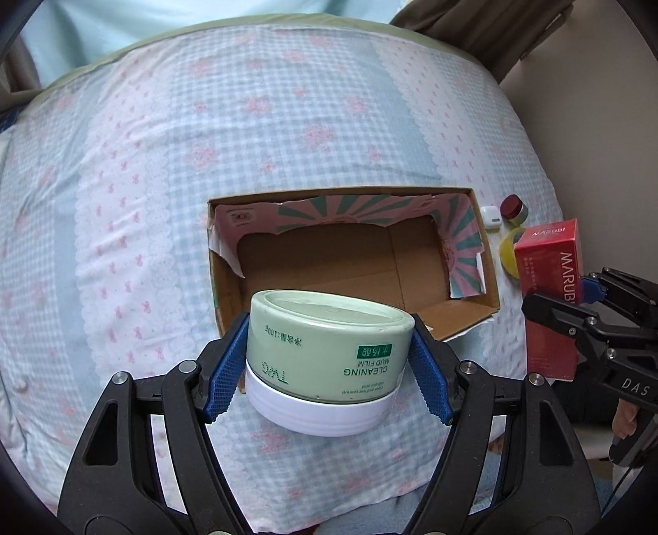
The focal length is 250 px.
Out of point x=119, y=261 and point x=298, y=331, which one is the farther away?
=> Point x=119, y=261.
Out of point x=155, y=291 and point x=341, y=333, which one is the farther away?
=> Point x=155, y=291.
Out of point x=183, y=380 and point x=288, y=201, which one is the farther away?
=> Point x=288, y=201.
what is distance of point x=525, y=290 to the camera
A rough figure will do.
=> Around 12 cm.
